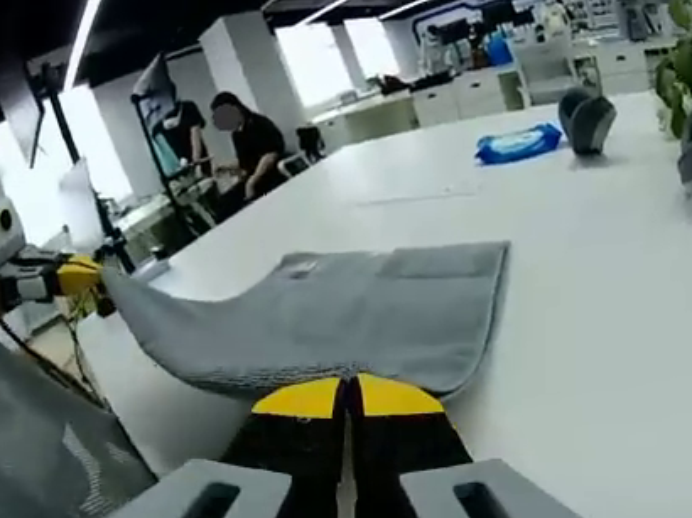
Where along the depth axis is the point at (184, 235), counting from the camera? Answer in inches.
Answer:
97.7 in.
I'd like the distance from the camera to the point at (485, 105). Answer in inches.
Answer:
97.1 in or so.
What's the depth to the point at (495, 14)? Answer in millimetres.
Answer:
Depth: 4490 mm.
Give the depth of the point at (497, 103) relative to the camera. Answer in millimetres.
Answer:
Roughly 2406 mm.
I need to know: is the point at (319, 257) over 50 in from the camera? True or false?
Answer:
False.
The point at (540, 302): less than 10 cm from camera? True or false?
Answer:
False.
